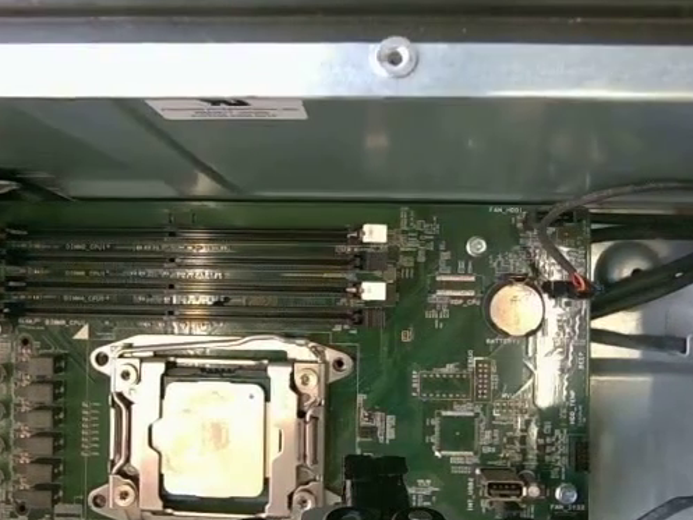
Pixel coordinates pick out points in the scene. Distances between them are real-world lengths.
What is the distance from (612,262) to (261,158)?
15.6cm

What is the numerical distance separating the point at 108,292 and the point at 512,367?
161mm

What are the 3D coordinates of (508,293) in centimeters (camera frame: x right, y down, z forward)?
(6.1, 1.3, 20.8)

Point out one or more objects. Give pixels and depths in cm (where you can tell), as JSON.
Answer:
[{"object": "thin wire lever", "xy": [218, 340]}, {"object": "coin battery", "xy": [513, 308], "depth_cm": 20.8}, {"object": "cpu cover", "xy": [308, 407], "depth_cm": 20.9}]

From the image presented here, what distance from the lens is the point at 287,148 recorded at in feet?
0.466

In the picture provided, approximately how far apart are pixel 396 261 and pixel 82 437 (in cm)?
14.2

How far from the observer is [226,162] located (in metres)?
0.158

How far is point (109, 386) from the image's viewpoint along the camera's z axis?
0.215 m

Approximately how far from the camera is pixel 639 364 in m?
0.227

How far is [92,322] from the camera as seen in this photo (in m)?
0.217

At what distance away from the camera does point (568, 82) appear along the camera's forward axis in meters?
0.067

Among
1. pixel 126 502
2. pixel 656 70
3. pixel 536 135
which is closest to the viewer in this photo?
pixel 656 70

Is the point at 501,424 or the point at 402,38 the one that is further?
the point at 501,424

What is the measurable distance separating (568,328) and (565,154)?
0.094 metres

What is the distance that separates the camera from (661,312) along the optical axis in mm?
229

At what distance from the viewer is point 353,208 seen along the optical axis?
21.5 cm

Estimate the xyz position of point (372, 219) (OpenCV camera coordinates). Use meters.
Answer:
(0.010, -0.016, 0.215)

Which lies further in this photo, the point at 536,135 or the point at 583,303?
the point at 583,303
